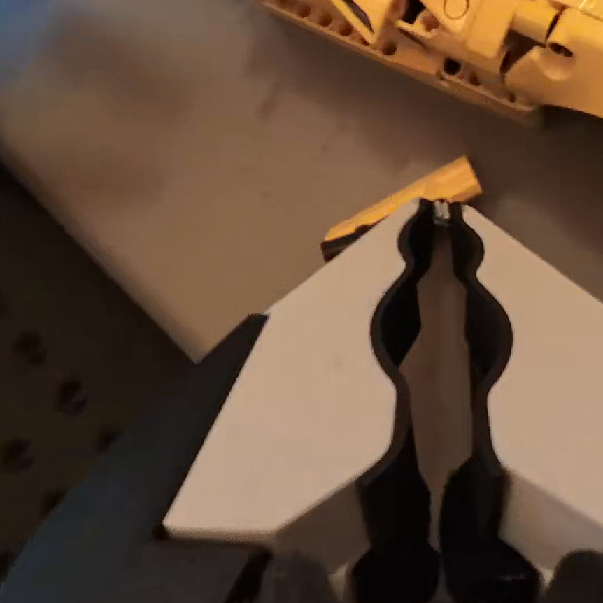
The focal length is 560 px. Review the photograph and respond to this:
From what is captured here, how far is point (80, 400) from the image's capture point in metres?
0.196

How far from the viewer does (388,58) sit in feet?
0.535

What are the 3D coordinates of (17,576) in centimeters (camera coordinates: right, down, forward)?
(-2.7, 2.8, 7.1)

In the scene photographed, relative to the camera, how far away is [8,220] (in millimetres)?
222

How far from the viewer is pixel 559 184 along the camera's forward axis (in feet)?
0.485

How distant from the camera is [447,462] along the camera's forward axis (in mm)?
163

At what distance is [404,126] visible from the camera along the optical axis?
6.70 inches

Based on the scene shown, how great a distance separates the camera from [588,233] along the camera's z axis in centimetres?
14.4

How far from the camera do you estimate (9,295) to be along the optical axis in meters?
0.211

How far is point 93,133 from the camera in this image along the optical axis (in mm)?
224
